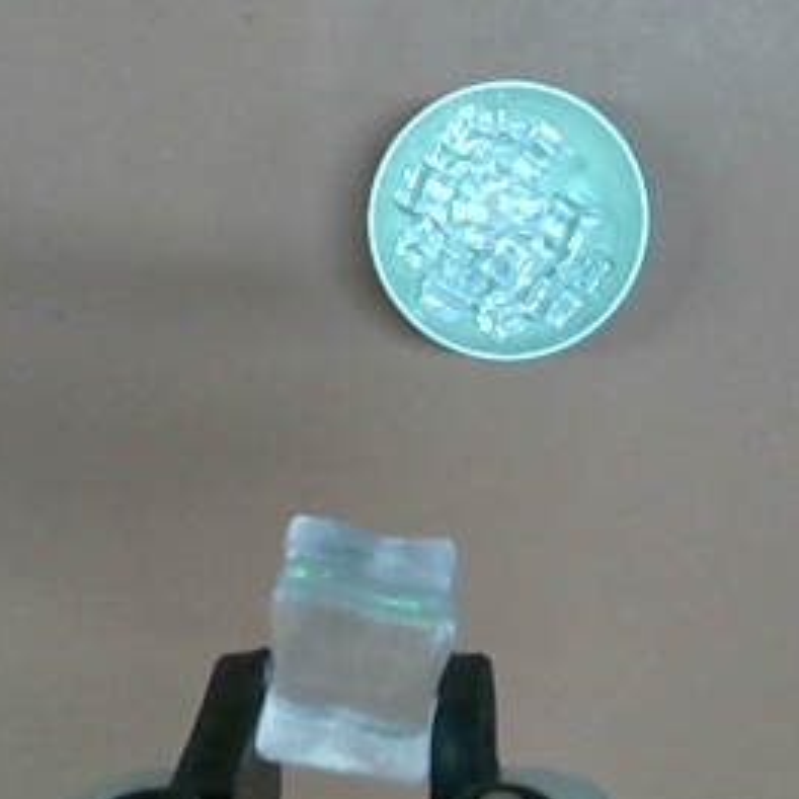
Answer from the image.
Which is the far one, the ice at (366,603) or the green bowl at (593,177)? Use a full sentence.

As for the ice at (366,603) and the green bowl at (593,177), the farther away is the green bowl.

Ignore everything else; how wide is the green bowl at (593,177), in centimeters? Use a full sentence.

The estimated width of the green bowl at (593,177) is 13.6 cm.

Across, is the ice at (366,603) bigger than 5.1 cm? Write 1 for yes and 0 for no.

0

